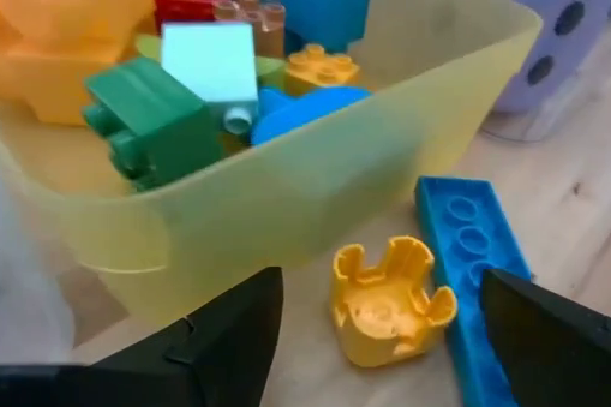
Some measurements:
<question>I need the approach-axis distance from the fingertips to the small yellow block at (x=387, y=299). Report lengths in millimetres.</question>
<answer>Approx. 13 millimeters.</answer>
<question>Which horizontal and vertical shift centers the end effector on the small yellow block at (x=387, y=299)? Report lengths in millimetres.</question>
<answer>Go 2 millimeters to the right and 12 millimeters down.</answer>
